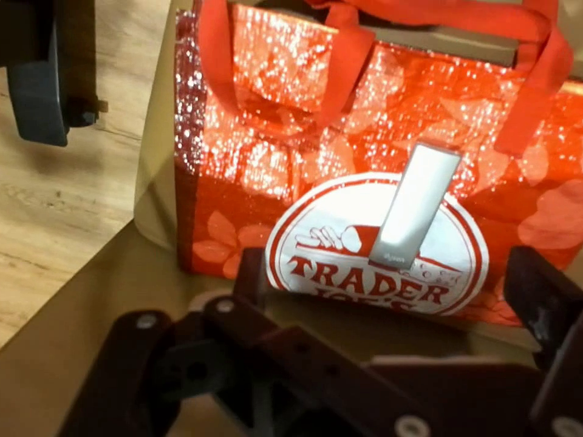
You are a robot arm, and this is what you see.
The orange bag @ [447, 108] and the black clamp @ [41, 98]: distance? My estimate is 0.673 m.
How far is the black clamp @ [41, 98] from me, looking through this camera? Depth: 0.714 m.
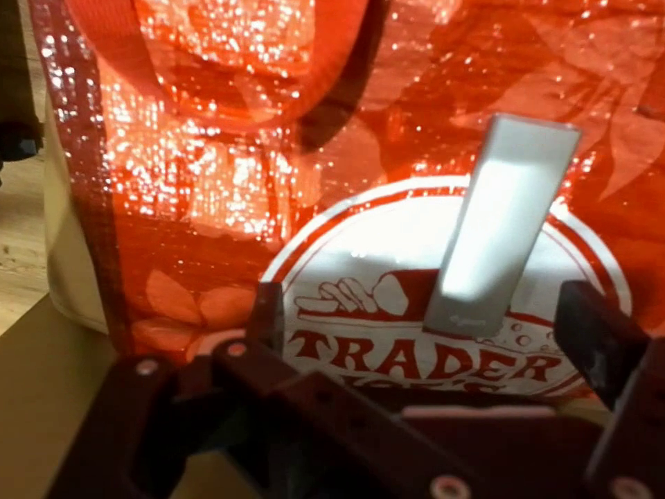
The surface at [2, 261] and the orange bag @ [411, 138]: distance? My estimate is 0.801 m.
How far is the orange bag @ [411, 138] from me, looking through this camera? Depth: 0.178 m.
